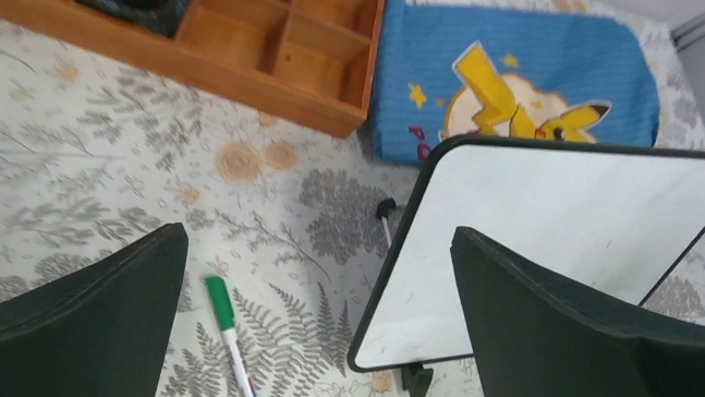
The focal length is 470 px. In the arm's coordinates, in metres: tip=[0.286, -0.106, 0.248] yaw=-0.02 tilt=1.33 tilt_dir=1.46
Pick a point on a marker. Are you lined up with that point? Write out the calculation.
Marker: pixel (229, 347)
Where the gripper would land, going straight down: (210, 327)
Error right in the image ~ 0.013 m
Error up in the image ~ -0.015 m
Image right, in the arm's axes = (cos(yaw), sin(yaw)) = (cos(-0.02), sin(-0.02)) = (1.000, -0.020)
Image up, in the arm's axes = (-sin(yaw), cos(yaw)) = (0.020, 1.000)
Move = error right * image right + error up * image up = 0.013 * (1.000, -0.020) + (-0.015) * (0.020, 1.000) = (0.013, -0.015) m
New position = tip + move = (0.286, -0.106) + (0.013, -0.015) = (0.299, -0.121) m
Length of the move = sqrt(0.013**2 + (-0.015)**2) = 0.01985 m
Lined up (within 0.02 m)? 0.01985 < 0.02, so yes
